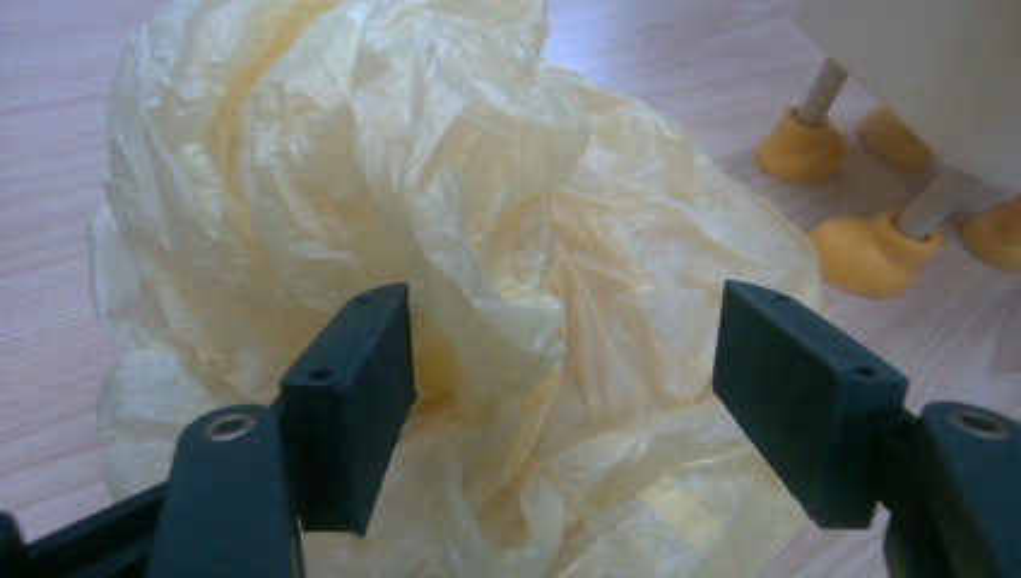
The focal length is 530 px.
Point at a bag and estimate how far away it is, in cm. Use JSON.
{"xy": [482, 217], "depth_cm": 9.4}
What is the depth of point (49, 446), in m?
0.167
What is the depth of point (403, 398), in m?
0.091
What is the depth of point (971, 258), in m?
0.255
